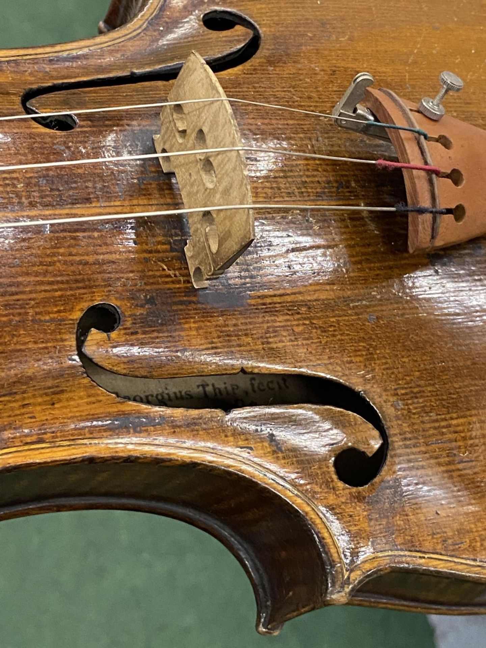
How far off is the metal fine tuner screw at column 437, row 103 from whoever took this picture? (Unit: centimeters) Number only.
22.1
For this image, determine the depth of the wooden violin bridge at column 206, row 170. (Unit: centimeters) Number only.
19.7
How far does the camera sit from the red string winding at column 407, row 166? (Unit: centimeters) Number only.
21.2
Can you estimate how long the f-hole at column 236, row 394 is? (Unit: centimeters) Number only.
6.8
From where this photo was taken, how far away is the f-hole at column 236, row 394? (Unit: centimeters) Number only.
21.3
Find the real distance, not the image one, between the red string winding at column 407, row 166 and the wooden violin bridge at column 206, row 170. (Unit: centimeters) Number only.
4.4
